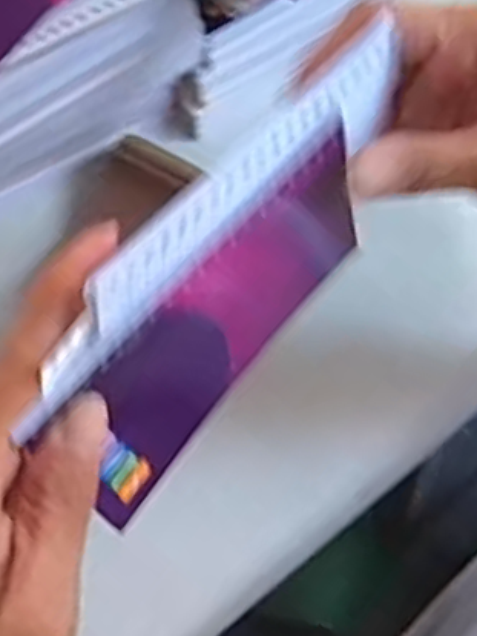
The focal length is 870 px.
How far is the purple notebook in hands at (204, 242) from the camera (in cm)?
27.4
